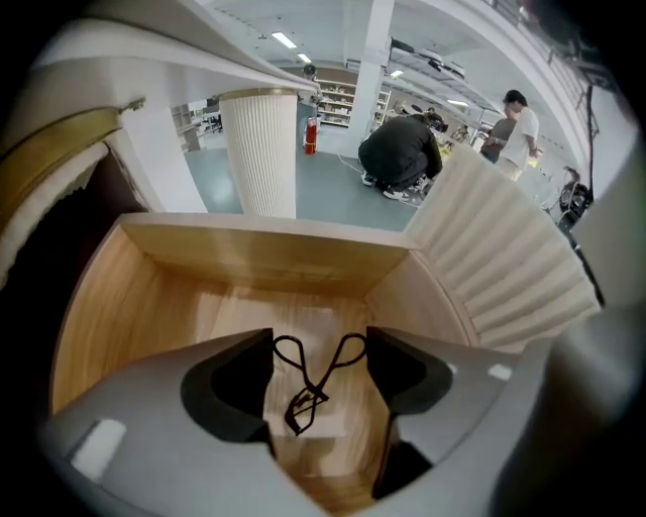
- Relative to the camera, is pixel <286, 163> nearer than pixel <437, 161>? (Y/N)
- Y
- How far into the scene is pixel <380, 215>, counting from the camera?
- 47.0 inches
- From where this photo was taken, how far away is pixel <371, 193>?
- 54.5 inches
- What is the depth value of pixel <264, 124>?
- 15.5 inches
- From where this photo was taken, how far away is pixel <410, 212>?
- 51.1 inches
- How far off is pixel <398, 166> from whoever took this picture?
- 40.4 inches
